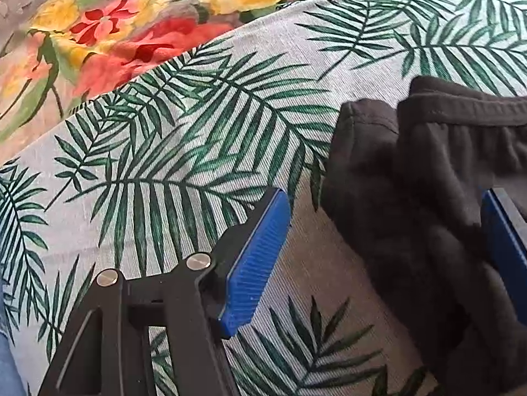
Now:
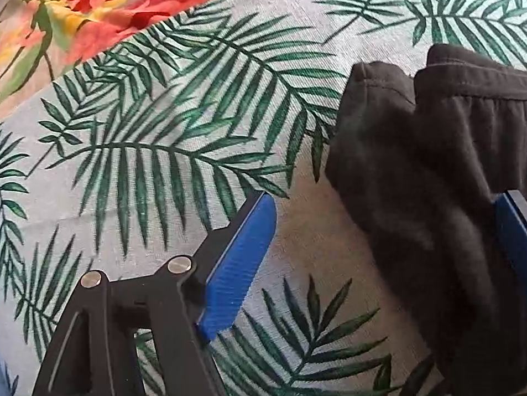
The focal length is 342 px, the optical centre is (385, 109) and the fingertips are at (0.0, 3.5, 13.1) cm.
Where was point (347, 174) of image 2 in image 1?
[340, 204]
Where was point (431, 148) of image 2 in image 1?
[414, 175]
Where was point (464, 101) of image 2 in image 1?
[440, 128]
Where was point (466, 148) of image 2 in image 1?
[445, 172]
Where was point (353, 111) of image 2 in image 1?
[342, 148]
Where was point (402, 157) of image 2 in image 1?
[390, 185]
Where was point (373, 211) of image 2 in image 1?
[366, 237]
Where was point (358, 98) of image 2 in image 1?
[346, 135]
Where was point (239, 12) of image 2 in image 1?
[238, 52]
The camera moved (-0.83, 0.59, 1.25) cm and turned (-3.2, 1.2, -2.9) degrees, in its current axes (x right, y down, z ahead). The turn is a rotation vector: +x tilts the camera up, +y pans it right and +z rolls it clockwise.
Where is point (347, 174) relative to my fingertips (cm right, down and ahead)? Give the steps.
In image 1: (340, 204)
Lens distortion: small
With the camera's turn undone = (340, 204) rotated by (3.2, -1.2, 2.9) degrees = (329, 181)
Shift in x = 329 − 347 = -18 px
Pixels from centre = 329 − 385 = -56 px
Depth = (focal length × move right − pixels from centre × move ahead) / shift = (342 × (-0.83) − (-56) × 1.25) / (-18) = (-283.86 − (-70)) / (-18) = -213.86 / (-18) = 11.9 cm
Right of the camera = (x − centre x) × depth / focal length = (347 − 385) × 11.9 / 342 = -1.3 cm
Down from the camera = (y − centre y) × depth / focal length = (174 − 109) × 11.9 / 342 = 2.3 cm
From the fingertips = (right, down, depth) − fingertips = (-1.3, 2.3, 11.9) − (0.0, 3.5, 13.1) = (-1.3, -1.2, -1.2) cm
Between the fingers? maybe
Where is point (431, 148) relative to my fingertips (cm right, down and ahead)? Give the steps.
In image 1: (414, 175)
Lens distortion: small
With the camera's turn undone = (414, 175) rotated by (3.2, -1.2, 2.9) degrees = (404, 156)
Shift in x = 404 − 431 = -27 px
Pixels from centre = 404 − 385 = 19 px
Depth = (focal length × move right − pixels from centre × move ahead) / shift = (342 × (-0.83) − 19 × 1.25) / (-27) = (-283.86 − 23.75) / (-27) = -307.61 / (-27) = 11.4 cm
Right of the camera = (x − centre x) × depth / focal length = (431 − 385) × 11.4 / 342 = 1.5 cm
Down from the camera = (y − centre y) × depth / focal length = (148 − 109) × 11.4 / 342 = 1.3 cm
From the fingertips = (right, down, depth) − fingertips = (1.5, 1.3, 11.4) − (0.0, 3.5, 13.1) = (1.5, -2.2, -1.7) cm
Between the fingers? no
